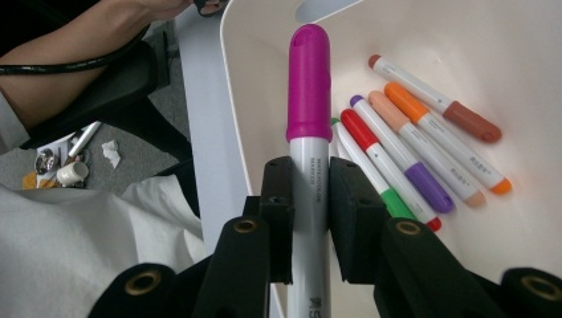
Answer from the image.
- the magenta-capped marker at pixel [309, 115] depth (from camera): 11 cm
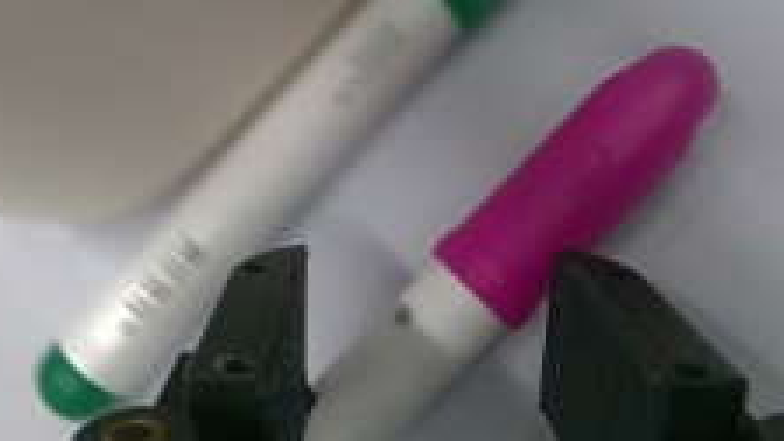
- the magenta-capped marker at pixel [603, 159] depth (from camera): 11 cm
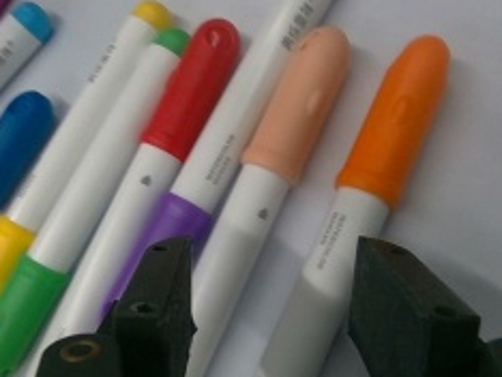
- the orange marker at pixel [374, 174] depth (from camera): 12 cm
